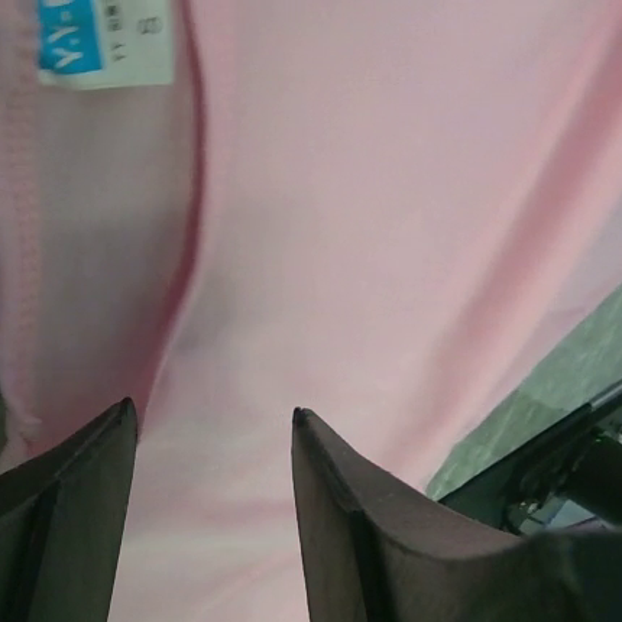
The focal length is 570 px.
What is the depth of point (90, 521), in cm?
10.5
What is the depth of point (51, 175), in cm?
13.1
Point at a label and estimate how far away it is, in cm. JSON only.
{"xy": [100, 44], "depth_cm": 12.0}
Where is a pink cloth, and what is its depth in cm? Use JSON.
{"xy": [373, 201], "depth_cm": 20.1}
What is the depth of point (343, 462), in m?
0.104
